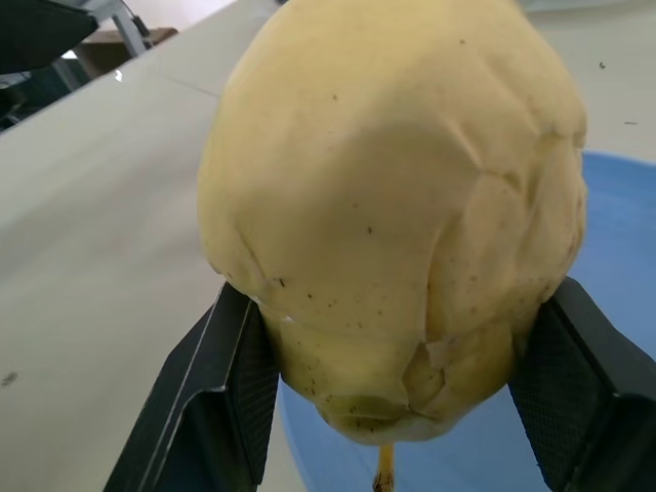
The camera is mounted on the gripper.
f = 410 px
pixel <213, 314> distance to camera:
0.07 m
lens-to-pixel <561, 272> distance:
0.07 m
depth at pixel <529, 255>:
0.06 m
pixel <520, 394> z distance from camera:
0.08 m
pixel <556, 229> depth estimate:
0.06 m
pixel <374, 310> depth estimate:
0.06 m
